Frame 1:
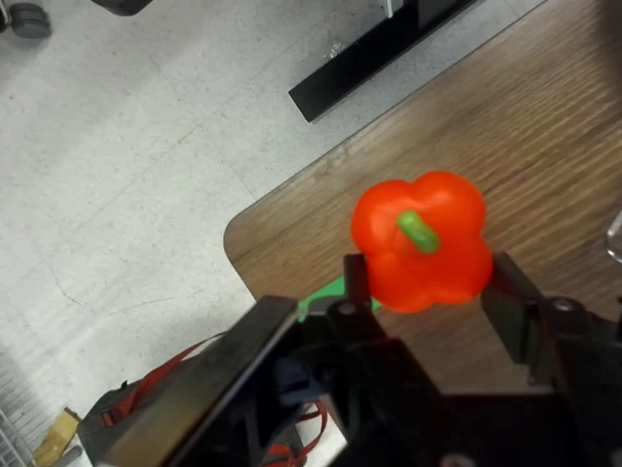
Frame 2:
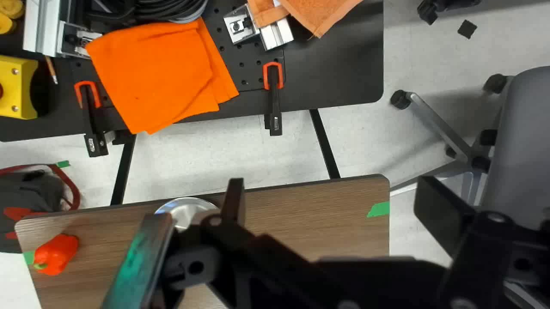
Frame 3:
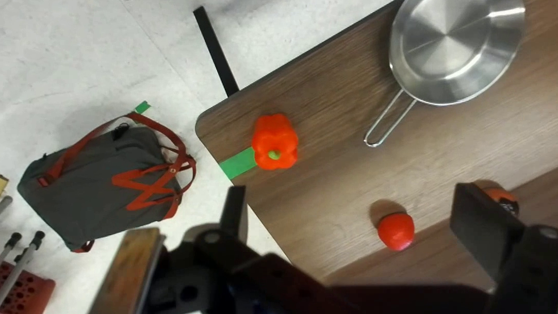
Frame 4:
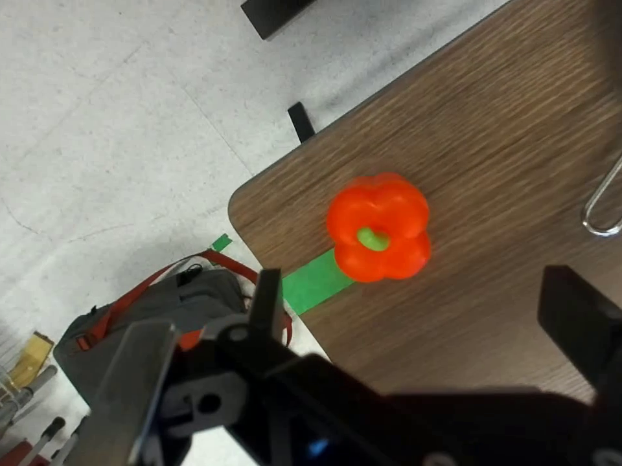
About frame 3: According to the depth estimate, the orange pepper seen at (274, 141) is 36.0 cm from the camera.
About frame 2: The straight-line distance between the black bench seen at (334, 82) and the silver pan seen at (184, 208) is 31.5 cm.
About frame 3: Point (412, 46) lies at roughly 38.5 cm from the camera.
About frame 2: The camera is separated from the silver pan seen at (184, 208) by 51.8 cm.
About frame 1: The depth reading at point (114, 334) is 105.4 cm.
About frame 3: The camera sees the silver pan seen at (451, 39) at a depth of 38.6 cm.
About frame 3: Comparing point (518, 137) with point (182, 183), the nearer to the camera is point (518, 137).
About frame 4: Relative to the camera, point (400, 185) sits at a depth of 20.7 cm.
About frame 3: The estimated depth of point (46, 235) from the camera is 125.4 cm.
